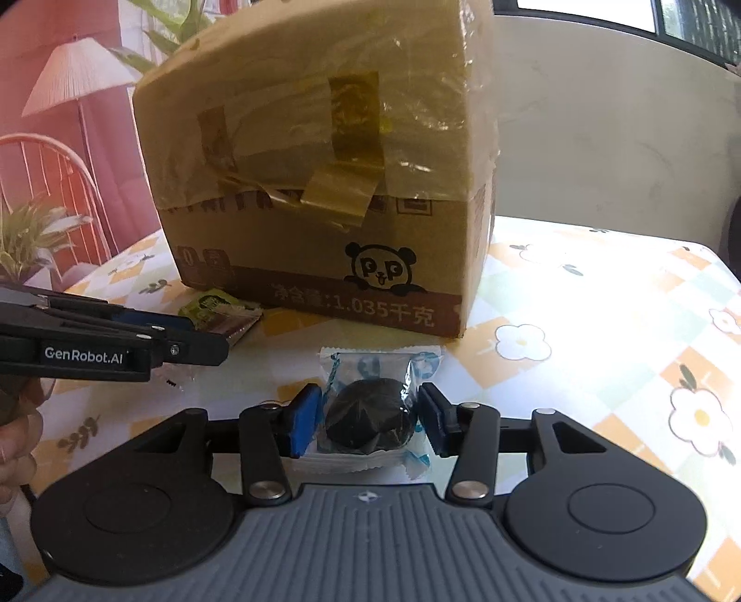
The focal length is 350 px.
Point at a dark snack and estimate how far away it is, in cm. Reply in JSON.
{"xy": [369, 417], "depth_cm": 12.2}
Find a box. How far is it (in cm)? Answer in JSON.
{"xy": [320, 149], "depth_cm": 18.4}
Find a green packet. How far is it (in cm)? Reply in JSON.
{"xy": [217, 312], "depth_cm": 26.2}
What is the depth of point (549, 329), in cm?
22.5
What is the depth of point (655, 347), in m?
0.19
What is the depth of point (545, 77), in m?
0.99
